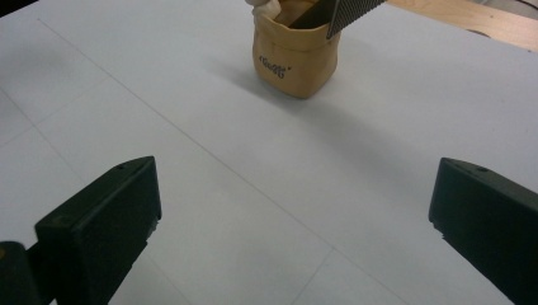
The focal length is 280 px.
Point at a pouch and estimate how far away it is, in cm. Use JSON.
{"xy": [293, 54], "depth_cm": 23.0}
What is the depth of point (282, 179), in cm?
23.0
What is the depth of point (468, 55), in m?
0.29
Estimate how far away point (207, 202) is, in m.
0.22
